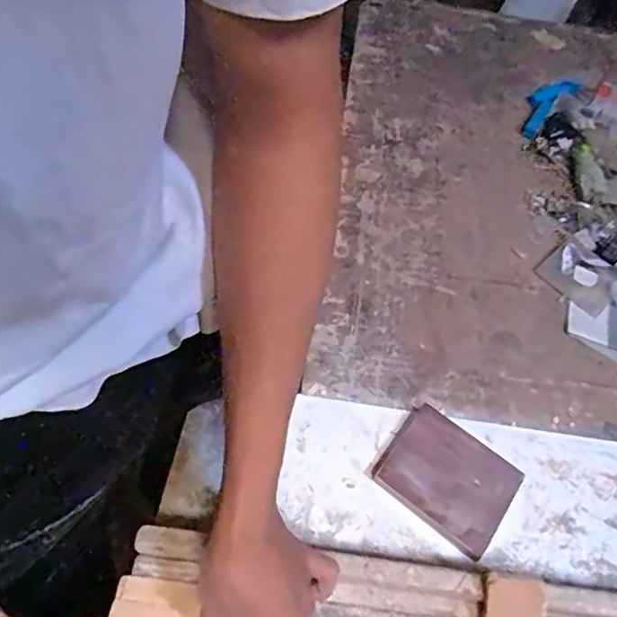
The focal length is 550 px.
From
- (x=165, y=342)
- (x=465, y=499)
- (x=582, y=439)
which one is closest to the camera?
(x=165, y=342)

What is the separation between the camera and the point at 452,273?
668 mm

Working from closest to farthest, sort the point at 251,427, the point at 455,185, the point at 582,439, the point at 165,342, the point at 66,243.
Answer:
the point at 66,243 < the point at 251,427 < the point at 165,342 < the point at 582,439 < the point at 455,185

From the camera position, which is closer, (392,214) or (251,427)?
(251,427)

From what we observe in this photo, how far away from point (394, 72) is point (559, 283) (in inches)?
19.02

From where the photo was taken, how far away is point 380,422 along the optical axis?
0.552 m

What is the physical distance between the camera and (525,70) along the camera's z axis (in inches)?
35.24

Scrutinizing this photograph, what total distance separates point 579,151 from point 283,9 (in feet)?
2.213

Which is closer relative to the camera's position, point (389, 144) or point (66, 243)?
point (66, 243)

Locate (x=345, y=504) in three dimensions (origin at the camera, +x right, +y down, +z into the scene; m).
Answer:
(0.035, 0.176, 0.510)

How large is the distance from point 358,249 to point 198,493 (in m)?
0.332

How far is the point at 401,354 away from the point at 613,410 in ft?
0.753

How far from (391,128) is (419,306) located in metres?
0.298

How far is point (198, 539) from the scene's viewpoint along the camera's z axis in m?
0.461

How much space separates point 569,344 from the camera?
0.615 meters

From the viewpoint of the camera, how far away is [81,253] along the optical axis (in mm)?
260

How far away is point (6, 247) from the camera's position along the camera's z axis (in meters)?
0.245

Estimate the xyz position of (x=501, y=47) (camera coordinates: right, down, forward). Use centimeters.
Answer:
(35.7, -48.2, 95.3)

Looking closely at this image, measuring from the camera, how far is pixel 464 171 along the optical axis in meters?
0.768

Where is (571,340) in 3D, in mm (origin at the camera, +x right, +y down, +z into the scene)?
(303, 36, 616)

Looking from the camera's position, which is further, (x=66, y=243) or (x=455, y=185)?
(x=455, y=185)

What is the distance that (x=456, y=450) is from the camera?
20.37 inches

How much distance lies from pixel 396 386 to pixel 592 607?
247 millimetres
